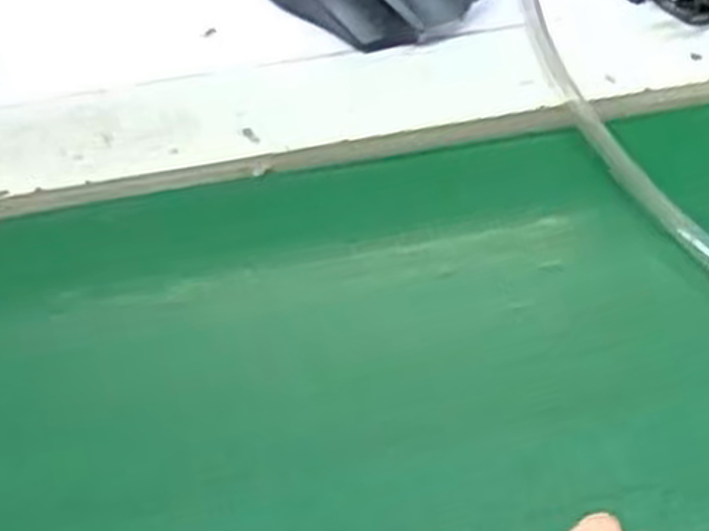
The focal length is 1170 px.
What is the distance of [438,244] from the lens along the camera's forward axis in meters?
0.409

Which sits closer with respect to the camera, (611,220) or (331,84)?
(611,220)

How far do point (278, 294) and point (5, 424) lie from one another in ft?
0.302

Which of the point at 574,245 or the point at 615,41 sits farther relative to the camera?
the point at 615,41

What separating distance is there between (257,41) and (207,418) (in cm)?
17.5

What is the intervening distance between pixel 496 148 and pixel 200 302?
12.1 cm

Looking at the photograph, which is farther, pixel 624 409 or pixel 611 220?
pixel 611 220

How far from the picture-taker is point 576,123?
1.415 feet

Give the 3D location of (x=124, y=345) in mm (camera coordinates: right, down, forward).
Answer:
(-72, 26, 395)

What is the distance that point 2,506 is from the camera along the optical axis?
0.365 meters

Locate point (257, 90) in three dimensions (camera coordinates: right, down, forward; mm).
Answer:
(-35, -67, 465)

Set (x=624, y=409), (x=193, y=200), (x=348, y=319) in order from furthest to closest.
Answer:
(x=193, y=200), (x=348, y=319), (x=624, y=409)

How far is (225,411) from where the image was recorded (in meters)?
0.375

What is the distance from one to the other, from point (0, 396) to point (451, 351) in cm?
14.1

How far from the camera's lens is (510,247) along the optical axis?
1.322 feet

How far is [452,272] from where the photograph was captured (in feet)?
1.314

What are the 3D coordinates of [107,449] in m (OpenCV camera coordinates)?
(-0.072, 0.056, 0.371)

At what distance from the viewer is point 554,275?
1.284 ft

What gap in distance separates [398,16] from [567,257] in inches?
4.95

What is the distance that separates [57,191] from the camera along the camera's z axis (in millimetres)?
441

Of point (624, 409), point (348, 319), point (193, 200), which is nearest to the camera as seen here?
point (624, 409)

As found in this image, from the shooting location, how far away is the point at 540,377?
0.367 metres

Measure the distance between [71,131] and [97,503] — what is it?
0.158m
